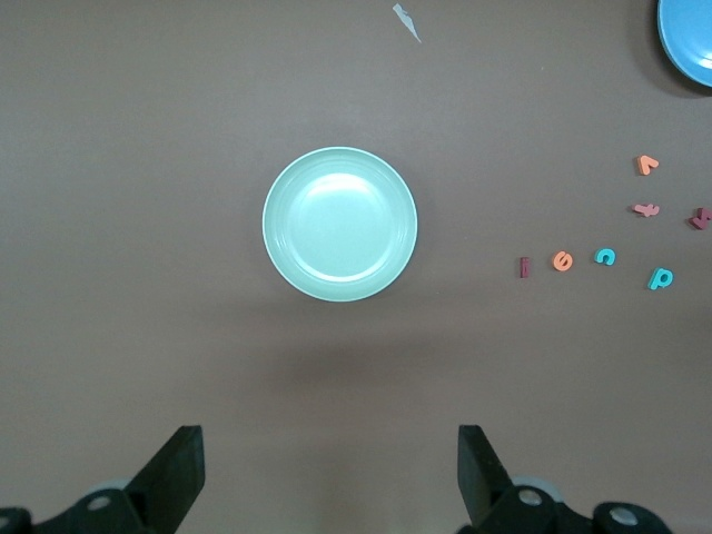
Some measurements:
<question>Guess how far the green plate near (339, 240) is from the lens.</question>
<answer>Roughly 57.3 centimetres from the viewpoint.</answer>
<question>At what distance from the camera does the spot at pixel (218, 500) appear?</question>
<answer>About 63.8 centimetres.</answer>
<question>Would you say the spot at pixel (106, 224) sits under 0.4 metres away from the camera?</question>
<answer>nope</answer>
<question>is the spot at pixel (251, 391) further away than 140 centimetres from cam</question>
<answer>nope</answer>
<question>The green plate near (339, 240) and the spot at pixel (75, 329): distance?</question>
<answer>Close to 38.8 centimetres.</answer>
